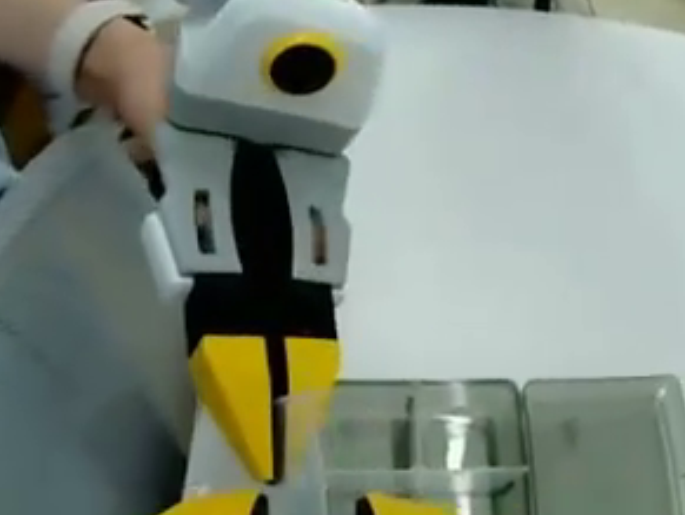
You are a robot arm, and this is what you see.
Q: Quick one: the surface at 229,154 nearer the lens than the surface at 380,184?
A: Yes
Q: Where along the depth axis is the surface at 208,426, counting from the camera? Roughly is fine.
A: 30 cm
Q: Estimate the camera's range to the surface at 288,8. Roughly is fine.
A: 14 cm
